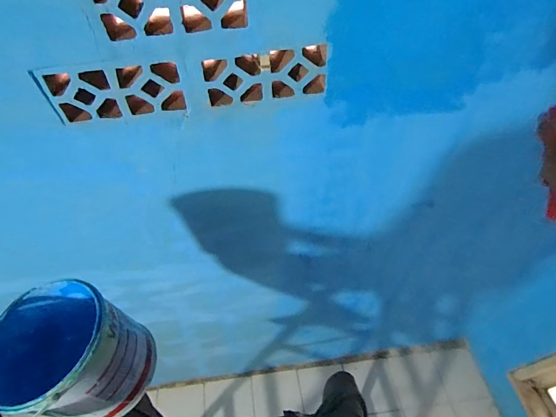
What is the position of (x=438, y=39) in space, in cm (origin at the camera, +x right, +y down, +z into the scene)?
(29.3, -31.0, 60.4)

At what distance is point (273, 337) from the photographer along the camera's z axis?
6.214 feet

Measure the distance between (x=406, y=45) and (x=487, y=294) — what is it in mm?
1926

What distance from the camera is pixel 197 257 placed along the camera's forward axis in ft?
3.43

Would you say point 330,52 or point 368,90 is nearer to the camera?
point 330,52

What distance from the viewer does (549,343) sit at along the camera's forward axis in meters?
1.79

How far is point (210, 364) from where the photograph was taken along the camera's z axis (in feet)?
6.88

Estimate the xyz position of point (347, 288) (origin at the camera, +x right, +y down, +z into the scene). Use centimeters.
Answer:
(30.1, 35.1, 140.4)

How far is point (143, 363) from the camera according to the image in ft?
1.78

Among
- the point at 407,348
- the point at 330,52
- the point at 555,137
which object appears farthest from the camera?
the point at 407,348

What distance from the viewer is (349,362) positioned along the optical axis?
2.25 metres

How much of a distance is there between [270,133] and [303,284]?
812 millimetres

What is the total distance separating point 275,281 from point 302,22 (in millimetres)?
965

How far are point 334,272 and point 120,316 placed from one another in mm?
903

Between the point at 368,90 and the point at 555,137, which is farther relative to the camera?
the point at 368,90

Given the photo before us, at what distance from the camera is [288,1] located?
1.653 feet

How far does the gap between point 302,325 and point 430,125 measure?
1333 mm

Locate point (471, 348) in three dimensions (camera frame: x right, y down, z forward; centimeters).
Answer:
(126.8, 92.1, 213.8)

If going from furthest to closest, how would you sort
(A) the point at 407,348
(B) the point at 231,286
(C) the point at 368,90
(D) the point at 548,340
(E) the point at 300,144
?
(A) the point at 407,348 → (D) the point at 548,340 → (B) the point at 231,286 → (E) the point at 300,144 → (C) the point at 368,90

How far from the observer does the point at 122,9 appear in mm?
476

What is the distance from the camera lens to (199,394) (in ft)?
7.07

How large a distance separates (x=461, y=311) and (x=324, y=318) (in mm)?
1054

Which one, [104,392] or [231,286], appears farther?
[231,286]
